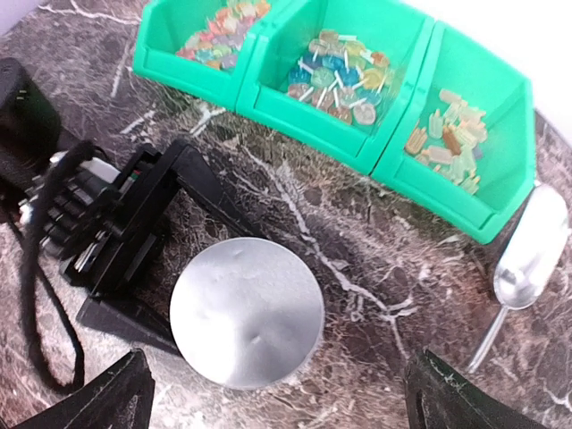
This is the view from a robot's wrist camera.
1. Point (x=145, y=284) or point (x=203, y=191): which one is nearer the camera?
Between point (x=145, y=284) and point (x=203, y=191), the one more in the foreground is point (x=203, y=191).
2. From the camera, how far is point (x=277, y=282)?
From the viewpoint of this photo, point (x=277, y=282) is 15.9 centimetres away.
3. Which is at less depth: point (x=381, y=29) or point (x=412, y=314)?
Of point (x=381, y=29) and point (x=412, y=314), the lower depth value goes to point (x=412, y=314).
